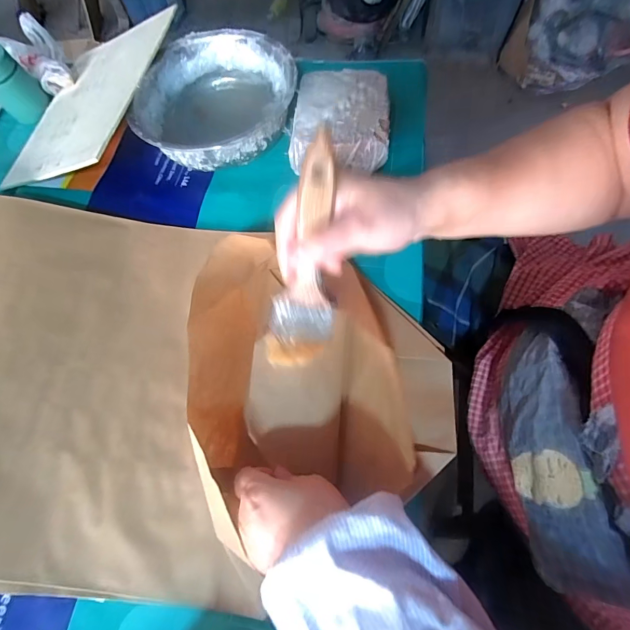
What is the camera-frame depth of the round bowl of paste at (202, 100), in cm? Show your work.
Opposite edges: (132, 98), (293, 97)
Physical size across the line of sight ≈ 22.3 cm
Size in the image = √((293 − 132)² + (98 − 97)²) = 161 px
Focal length ≈ 380 px
Depth = focal length × physical size / size in the image = 380 × 22.3 / 161 = 52.6 cm
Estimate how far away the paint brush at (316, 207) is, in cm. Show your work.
Opposite edges: (325, 126), (281, 365)
Physical size across the line of sight ≈ 16.8 cm
Size in the image = √((325 − 281)² + (365 − 126)²) = 243 px
Depth = focal length × physical size / size in the image = 380 × 16.8 / 243 = 26.3 cm
